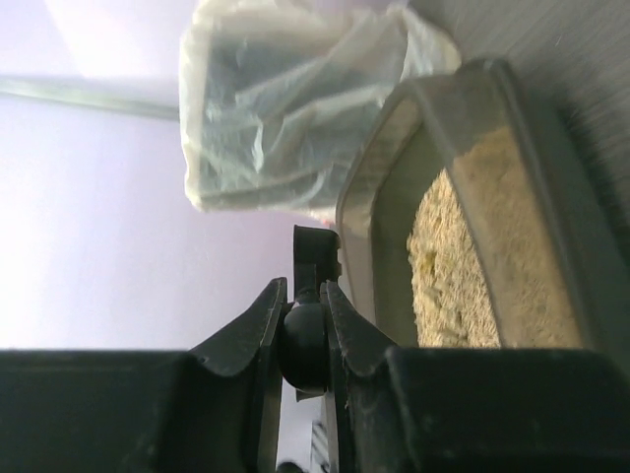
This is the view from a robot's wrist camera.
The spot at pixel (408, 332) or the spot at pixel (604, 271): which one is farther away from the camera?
The spot at pixel (408, 332).

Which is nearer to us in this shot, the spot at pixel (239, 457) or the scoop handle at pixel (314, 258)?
The spot at pixel (239, 457).

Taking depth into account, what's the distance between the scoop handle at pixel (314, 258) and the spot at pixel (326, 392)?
4 inches.

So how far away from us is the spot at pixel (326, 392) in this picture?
4 inches.

